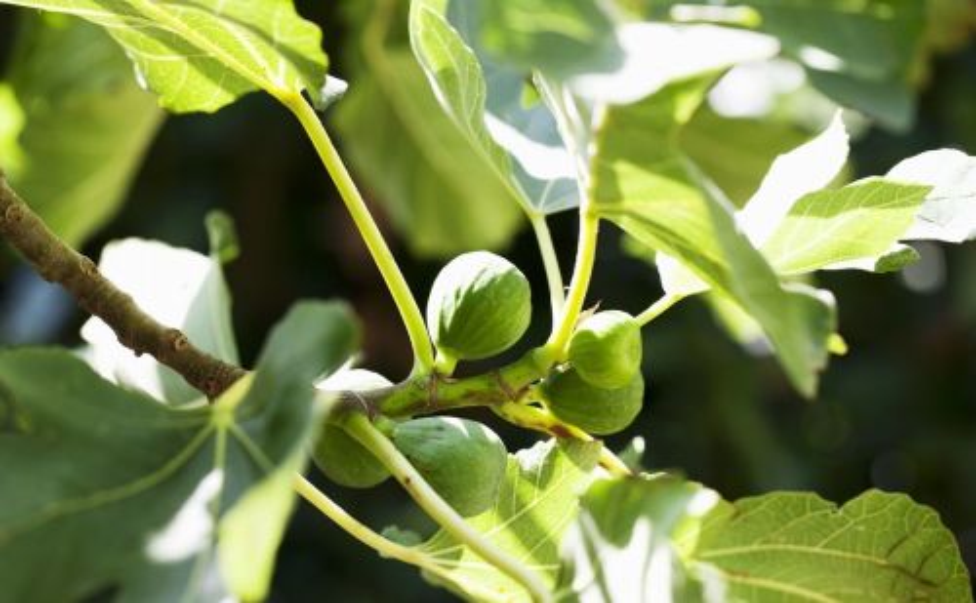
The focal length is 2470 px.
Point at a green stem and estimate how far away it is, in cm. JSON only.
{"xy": [367, 235], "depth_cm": 78.6}
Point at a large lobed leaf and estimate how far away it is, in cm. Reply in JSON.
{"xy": [701, 223], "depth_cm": 70.0}
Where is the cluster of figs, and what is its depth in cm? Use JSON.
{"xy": [481, 334], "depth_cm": 77.4}
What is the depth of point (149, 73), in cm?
85.3
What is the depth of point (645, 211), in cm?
71.5
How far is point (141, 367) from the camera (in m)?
0.848
